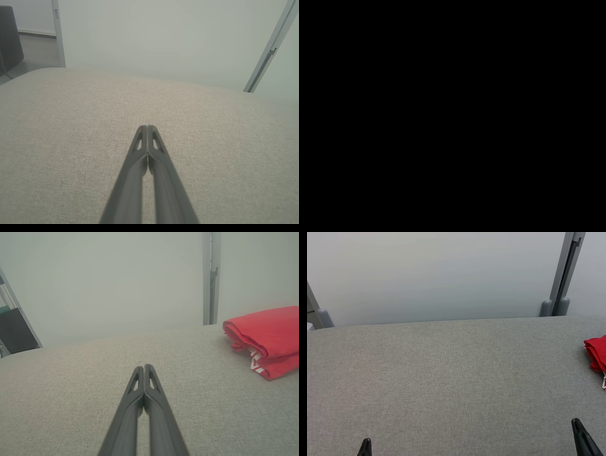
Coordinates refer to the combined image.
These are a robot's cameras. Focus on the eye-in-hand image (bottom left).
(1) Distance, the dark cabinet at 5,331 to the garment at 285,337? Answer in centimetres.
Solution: 180.1 centimeters.
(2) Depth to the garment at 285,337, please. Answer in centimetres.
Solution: 26.5 centimeters.
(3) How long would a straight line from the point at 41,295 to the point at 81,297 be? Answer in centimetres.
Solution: 21.6 centimeters.
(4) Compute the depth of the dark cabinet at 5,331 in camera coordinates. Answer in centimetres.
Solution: 126.7 centimeters.
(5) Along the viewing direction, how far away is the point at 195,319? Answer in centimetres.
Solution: 77.0 centimeters.
